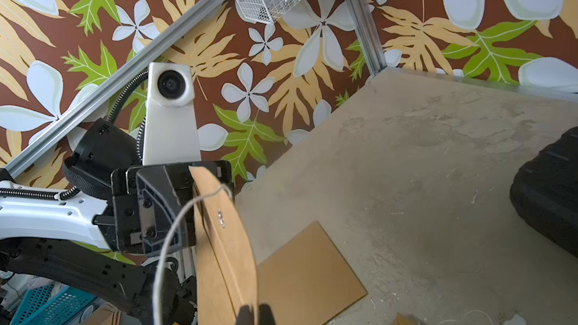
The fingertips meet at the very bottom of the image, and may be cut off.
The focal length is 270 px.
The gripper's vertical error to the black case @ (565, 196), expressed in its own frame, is 0.07 meters down.
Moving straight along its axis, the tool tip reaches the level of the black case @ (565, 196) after 0.20 meters.
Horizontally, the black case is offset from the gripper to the right.
